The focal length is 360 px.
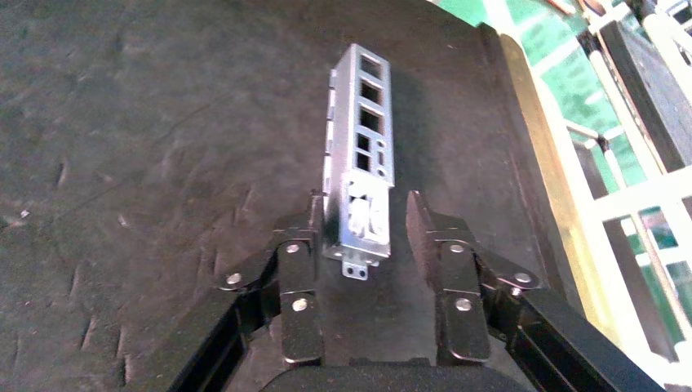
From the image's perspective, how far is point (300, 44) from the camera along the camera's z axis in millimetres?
207

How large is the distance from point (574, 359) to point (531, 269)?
0.646 ft

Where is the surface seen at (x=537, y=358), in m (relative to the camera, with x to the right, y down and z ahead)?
(0.050, 0.042, 0.093)

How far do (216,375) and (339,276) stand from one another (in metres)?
0.090

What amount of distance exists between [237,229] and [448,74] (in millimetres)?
217

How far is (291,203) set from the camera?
0.168 meters

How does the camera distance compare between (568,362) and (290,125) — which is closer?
(568,362)

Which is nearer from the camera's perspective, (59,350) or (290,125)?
(59,350)

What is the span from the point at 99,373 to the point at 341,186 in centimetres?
11.1

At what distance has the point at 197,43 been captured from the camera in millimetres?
170

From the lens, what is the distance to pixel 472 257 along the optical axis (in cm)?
11.4

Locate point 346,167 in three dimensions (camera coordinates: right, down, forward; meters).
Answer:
(0.000, -0.016, 0.167)

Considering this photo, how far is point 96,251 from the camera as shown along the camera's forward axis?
0.121m

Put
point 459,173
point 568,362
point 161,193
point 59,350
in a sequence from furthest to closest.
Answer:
point 459,173 > point 161,193 > point 59,350 > point 568,362

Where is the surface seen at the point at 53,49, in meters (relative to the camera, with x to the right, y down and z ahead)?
(-0.113, -0.058, 0.135)

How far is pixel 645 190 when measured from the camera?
46.0 cm

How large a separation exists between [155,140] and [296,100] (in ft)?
0.247

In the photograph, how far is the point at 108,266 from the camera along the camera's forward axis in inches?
4.76

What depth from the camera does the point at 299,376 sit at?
0.070 meters

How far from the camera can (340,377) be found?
0.228ft

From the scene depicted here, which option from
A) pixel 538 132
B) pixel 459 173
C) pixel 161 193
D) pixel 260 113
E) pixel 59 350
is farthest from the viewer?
pixel 538 132

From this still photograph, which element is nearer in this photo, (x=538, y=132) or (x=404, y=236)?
(x=404, y=236)

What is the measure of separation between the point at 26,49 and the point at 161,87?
45 millimetres
